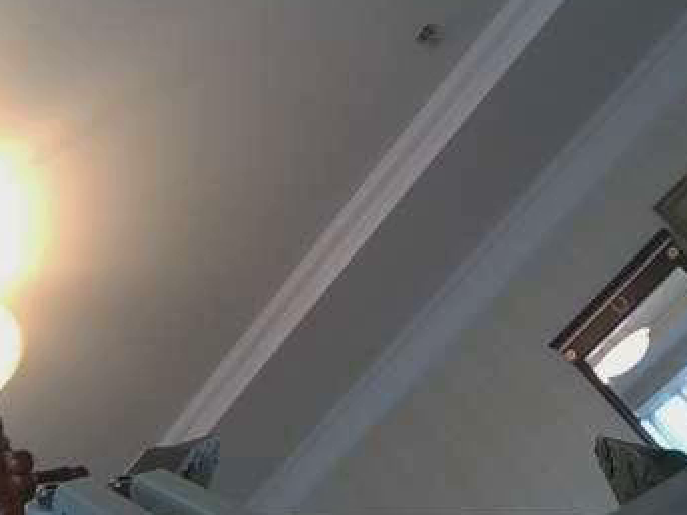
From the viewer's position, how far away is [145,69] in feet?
6.991

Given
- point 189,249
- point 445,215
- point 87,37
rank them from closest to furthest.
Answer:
point 87,37 < point 189,249 < point 445,215

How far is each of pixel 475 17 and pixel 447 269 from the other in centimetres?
141.1

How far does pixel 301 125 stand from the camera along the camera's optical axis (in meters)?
2.673

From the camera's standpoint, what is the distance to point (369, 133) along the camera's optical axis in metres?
2.926

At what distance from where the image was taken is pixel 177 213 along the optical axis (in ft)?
8.615

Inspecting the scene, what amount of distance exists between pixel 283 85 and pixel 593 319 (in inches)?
75.43

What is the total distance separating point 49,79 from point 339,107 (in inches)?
40.77

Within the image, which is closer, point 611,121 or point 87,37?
point 87,37

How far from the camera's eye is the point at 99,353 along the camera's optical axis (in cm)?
294.6

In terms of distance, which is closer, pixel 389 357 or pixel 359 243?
pixel 359 243

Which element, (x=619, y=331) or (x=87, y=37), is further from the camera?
(x=619, y=331)

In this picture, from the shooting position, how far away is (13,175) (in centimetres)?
213.3

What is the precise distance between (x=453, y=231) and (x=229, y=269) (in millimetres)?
1121

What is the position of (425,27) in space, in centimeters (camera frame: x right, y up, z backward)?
(28.3, 78.6, -267.9)

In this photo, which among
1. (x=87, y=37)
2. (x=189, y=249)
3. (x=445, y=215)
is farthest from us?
(x=445, y=215)

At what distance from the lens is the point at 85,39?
77.14 inches

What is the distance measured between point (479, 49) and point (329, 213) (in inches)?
33.73

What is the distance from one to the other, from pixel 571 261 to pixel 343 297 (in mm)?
1127

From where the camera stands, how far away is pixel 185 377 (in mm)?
3440

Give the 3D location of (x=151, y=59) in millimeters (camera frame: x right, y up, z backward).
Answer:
(-510, 529, -2117)

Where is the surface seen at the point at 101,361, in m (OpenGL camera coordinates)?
(-0.915, -0.395, -2.998)

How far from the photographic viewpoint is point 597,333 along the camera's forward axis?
3.554 m
